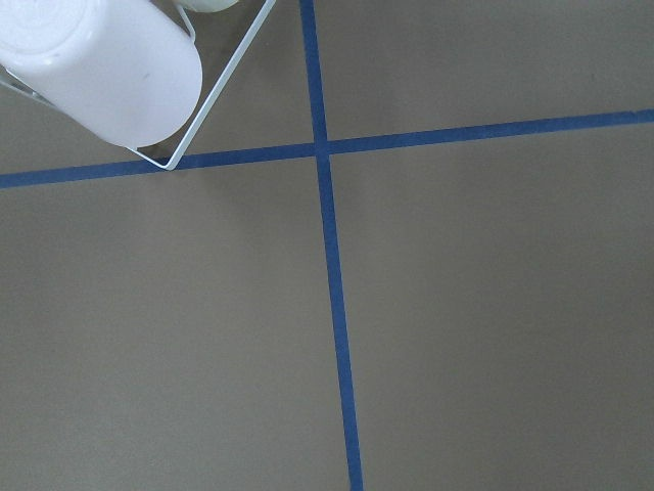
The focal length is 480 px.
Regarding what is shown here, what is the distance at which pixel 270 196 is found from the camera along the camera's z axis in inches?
13.75

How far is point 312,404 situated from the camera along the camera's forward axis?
357 millimetres

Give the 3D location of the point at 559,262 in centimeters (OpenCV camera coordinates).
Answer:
(17.4, 1.1, 35.6)

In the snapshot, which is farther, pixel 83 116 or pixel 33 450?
pixel 33 450

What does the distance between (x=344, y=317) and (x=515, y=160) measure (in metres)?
0.17

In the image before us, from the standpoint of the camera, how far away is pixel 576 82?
13.74 inches

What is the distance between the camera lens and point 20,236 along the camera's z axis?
347mm

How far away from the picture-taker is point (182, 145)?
0.34 m

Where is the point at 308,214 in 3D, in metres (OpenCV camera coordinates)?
(-0.014, -0.025, 0.350)

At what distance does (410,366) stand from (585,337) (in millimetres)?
134

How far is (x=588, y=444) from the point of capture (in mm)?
363

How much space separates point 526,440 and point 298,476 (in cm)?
17.6

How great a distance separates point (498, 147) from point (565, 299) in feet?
0.41

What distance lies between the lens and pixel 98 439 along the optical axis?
355 mm

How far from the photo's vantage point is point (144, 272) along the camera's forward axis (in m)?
0.35

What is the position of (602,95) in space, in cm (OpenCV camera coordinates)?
(20.3, -11.3, 35.0)

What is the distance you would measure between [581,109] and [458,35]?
107 mm

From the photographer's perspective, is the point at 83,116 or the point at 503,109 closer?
the point at 83,116

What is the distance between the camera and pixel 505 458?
36.3 cm

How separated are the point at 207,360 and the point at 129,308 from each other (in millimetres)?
69

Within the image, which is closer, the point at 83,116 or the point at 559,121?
the point at 83,116
